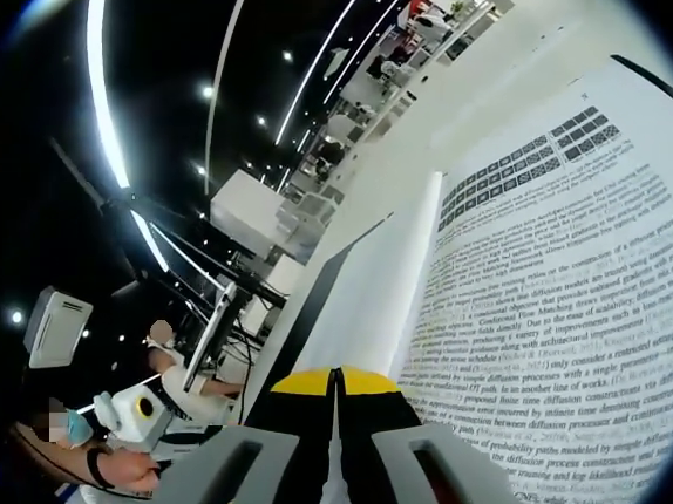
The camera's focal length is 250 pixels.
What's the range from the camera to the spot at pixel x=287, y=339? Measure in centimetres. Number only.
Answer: 39.5
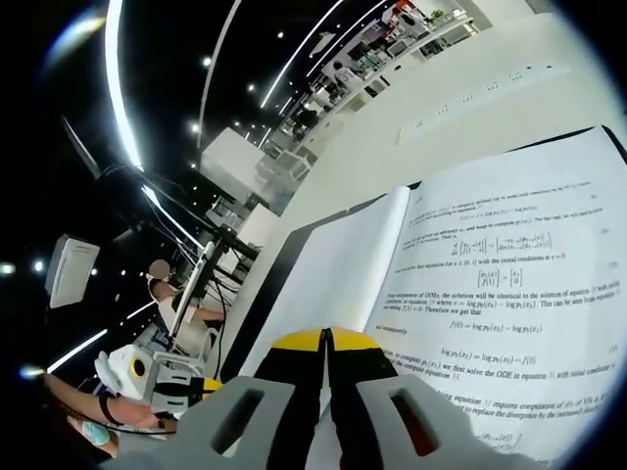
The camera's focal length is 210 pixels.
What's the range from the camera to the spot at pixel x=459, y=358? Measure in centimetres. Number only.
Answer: 6.2
